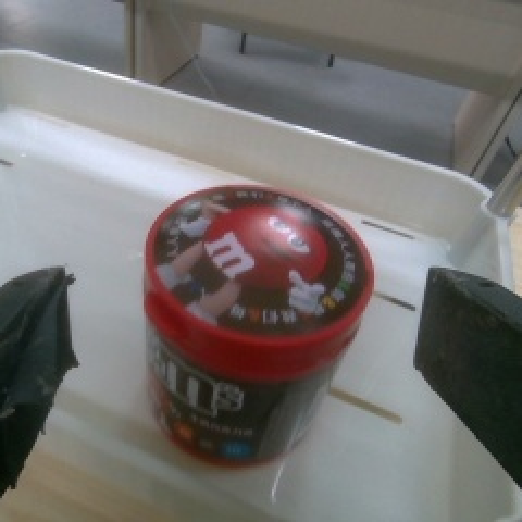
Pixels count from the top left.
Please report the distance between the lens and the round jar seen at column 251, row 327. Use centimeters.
11.3 centimeters.
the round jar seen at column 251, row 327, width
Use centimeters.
My estimate is 5.6 centimeters.
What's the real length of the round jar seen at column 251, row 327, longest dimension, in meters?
That's around 0.090 meters.
